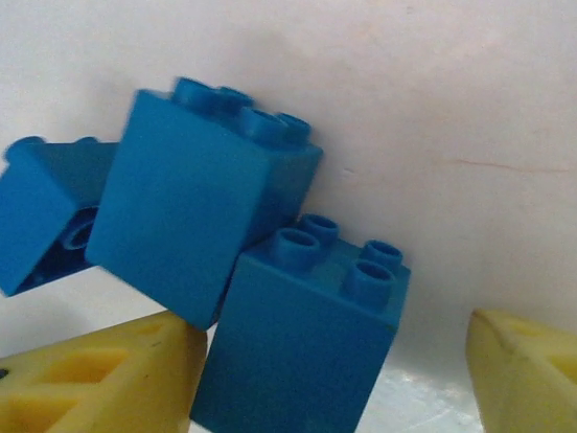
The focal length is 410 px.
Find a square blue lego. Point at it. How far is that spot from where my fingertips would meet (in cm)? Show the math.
Where the fingertips would meet: at (338, 328), depth ≈ 9.4 cm
Square blue lego: at (210, 174), depth ≈ 7.6 cm
Forward = object depth − fingertip depth = 7.6 − 9.4 = -1.8 cm
Right of the fingertips ≈ -2.4 cm
Down from the fingertips ≈ -3.5 cm
Total distance = √(forward² + right² + down²) = √((-1.8)² + (-2.4)² + (-3.5)²) = 4.6 cm
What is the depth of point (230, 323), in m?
0.077
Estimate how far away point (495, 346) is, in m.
0.080
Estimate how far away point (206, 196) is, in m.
0.077
